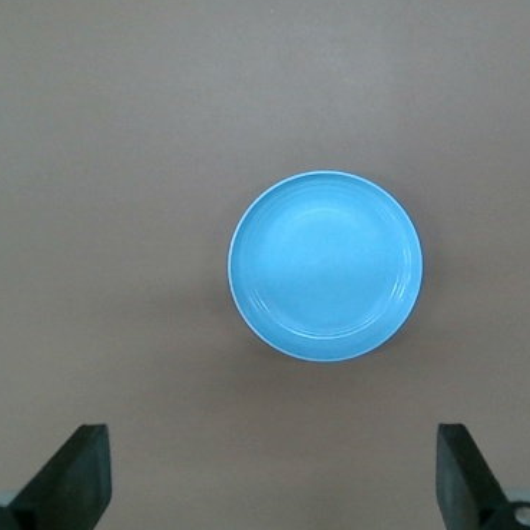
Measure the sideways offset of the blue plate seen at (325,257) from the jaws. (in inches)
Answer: About 1.1 in to the right.
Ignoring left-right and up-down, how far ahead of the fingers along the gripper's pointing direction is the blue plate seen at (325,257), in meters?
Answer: About 0.421 m.
